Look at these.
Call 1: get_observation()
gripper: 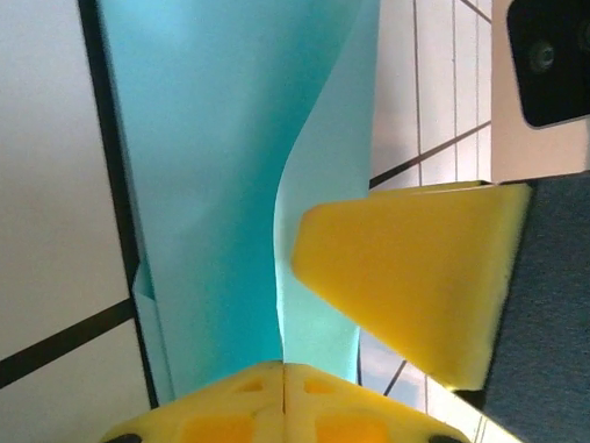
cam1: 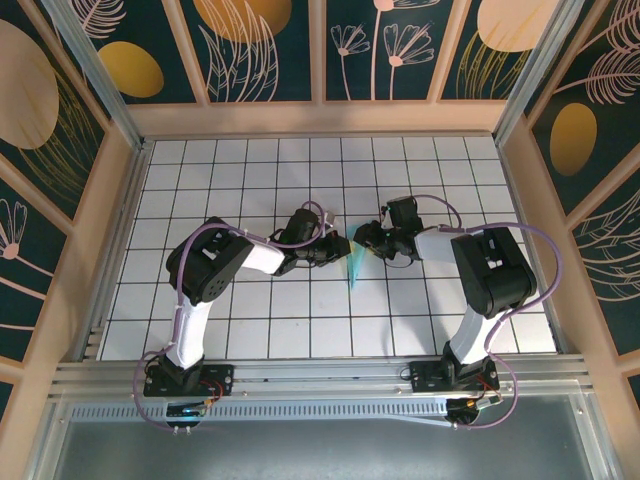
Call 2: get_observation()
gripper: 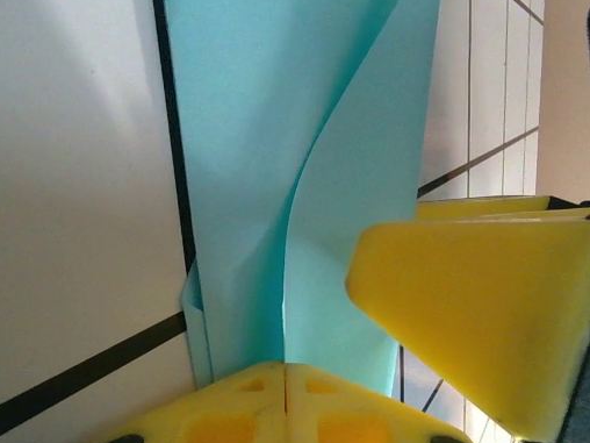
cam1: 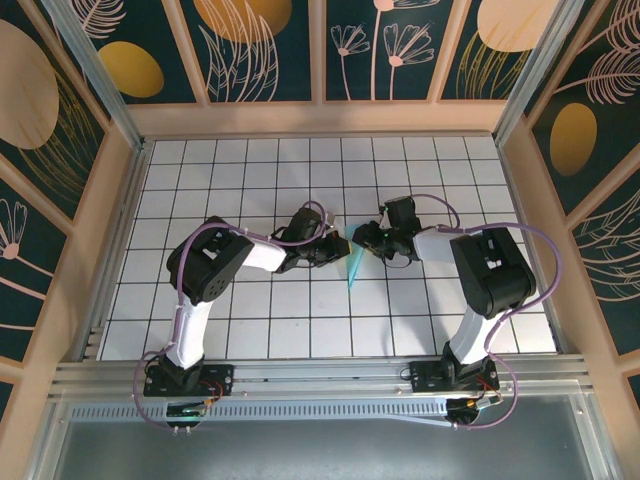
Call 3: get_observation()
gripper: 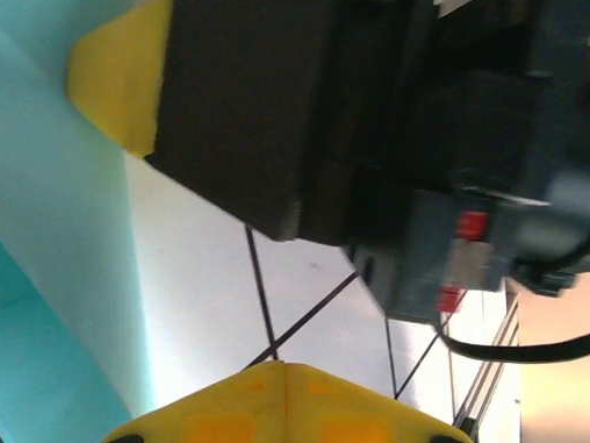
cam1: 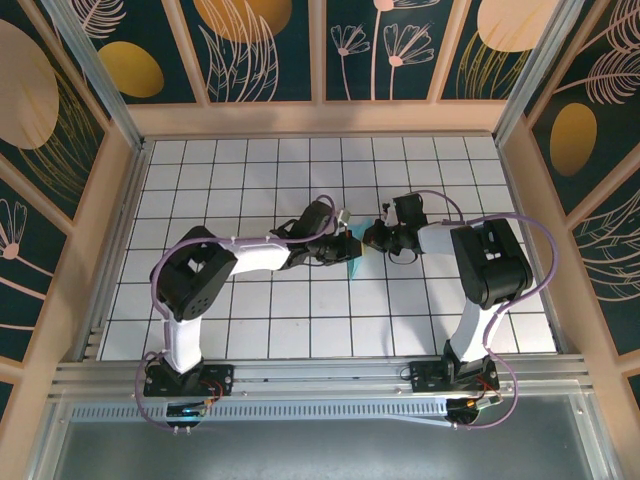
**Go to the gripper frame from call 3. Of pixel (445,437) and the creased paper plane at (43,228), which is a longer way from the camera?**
The creased paper plane at (43,228).

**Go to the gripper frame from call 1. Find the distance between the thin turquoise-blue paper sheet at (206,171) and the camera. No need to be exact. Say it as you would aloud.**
Four inches.

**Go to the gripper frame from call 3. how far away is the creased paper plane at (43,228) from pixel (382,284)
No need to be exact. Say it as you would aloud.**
Three inches.

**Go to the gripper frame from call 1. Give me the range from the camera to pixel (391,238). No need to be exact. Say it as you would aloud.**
Three inches.

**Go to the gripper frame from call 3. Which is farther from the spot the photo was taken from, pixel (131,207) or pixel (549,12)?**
Pixel (131,207).

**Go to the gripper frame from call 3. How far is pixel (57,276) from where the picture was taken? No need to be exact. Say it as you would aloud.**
Five inches.

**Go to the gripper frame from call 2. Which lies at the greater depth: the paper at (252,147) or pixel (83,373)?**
The paper at (252,147).

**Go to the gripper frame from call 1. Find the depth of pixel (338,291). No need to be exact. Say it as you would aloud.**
Three inches.

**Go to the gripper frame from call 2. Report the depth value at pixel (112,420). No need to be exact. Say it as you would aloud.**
Three inches.

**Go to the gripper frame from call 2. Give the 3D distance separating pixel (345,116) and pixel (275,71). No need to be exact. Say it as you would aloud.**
One inch.

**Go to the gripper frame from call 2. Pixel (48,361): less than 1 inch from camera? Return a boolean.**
False

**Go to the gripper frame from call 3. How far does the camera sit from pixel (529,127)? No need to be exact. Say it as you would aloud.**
Three inches.

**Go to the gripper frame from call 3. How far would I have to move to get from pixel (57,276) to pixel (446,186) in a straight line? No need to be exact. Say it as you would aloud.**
Four inches.

